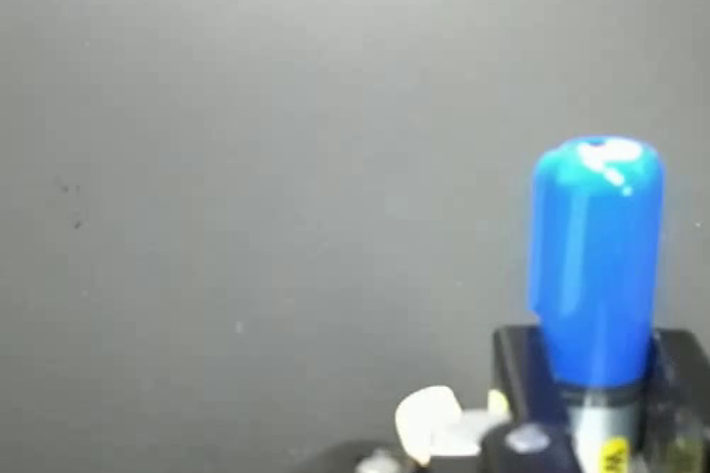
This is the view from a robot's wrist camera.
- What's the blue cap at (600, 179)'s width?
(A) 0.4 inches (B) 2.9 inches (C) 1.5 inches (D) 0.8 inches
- (D) 0.8 inches
